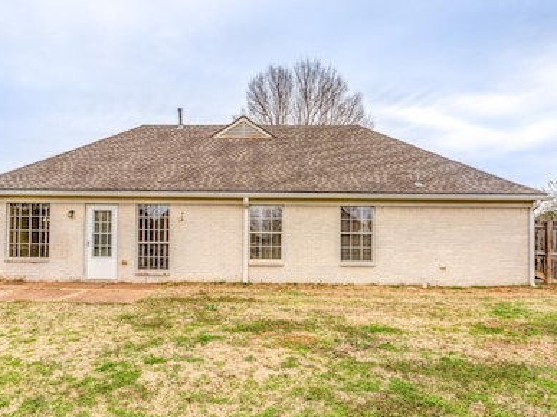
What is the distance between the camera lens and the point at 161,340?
5.33 m

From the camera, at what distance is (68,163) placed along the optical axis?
39.9 ft

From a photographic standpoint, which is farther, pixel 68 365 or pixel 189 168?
pixel 189 168

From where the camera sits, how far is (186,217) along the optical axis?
11.1m

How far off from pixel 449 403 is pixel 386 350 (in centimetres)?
155

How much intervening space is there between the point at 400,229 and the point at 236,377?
27.6 feet

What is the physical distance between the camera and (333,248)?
1130cm

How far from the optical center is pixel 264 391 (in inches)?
147

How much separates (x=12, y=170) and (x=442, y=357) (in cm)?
1269

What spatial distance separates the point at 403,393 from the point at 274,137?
38.9 feet

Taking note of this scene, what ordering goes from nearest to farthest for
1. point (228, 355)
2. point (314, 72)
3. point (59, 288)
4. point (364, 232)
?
point (228, 355) → point (59, 288) → point (364, 232) → point (314, 72)

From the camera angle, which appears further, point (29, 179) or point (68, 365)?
point (29, 179)

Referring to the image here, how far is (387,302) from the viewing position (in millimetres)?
8677

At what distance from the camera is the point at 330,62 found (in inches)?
1009

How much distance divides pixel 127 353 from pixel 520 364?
188 inches

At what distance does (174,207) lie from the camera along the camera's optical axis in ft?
36.4

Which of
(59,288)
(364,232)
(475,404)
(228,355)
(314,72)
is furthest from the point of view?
(314,72)

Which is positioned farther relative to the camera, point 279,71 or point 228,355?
point 279,71

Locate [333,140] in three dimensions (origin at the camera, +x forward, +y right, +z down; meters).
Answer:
(14.67, 1.93, -2.48)

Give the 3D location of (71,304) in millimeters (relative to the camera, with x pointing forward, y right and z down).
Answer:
(7661, -4313, 1984)

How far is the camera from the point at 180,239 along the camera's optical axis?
36.3ft

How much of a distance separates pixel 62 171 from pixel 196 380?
10015 mm

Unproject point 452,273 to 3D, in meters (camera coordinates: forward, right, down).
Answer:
(11.46, 4.88, 1.88)
